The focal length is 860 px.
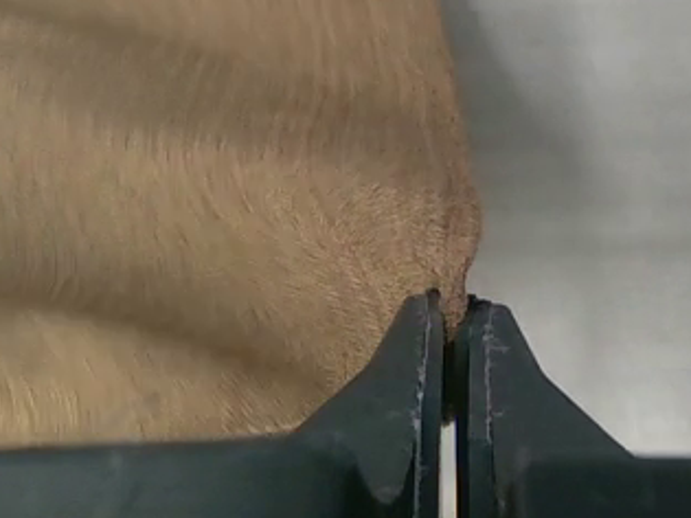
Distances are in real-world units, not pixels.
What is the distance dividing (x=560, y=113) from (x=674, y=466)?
237mm

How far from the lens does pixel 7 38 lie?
317 millimetres

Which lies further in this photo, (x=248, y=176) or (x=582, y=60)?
(x=248, y=176)

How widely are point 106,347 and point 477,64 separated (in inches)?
5.99

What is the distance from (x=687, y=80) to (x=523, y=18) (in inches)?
2.14

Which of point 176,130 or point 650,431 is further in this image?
point 176,130

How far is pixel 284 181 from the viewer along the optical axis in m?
0.270

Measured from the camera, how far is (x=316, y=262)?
0.879ft

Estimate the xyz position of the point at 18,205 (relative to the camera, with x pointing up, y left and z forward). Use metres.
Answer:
(0.019, 0.111, 0.316)

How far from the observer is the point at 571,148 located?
25.7cm

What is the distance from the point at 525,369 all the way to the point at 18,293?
0.832 feet

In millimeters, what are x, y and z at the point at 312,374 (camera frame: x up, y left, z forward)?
(-35, 9, 272)

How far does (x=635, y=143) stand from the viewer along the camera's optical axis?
0.248m

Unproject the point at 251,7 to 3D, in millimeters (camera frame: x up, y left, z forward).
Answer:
(82, 30, 285)

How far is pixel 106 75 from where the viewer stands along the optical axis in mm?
301

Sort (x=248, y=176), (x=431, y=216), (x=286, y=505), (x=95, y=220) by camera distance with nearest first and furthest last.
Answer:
(x=286, y=505)
(x=431, y=216)
(x=248, y=176)
(x=95, y=220)

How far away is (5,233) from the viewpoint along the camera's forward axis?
1.048ft

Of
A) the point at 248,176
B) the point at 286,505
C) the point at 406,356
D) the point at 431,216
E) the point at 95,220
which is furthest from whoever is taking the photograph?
the point at 95,220

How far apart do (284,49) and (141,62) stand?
0.171 feet

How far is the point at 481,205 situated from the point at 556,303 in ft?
0.128

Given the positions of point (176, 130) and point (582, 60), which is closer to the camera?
point (582, 60)

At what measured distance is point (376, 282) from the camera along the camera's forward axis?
25.8 centimetres

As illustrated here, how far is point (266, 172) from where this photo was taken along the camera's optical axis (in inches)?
10.73
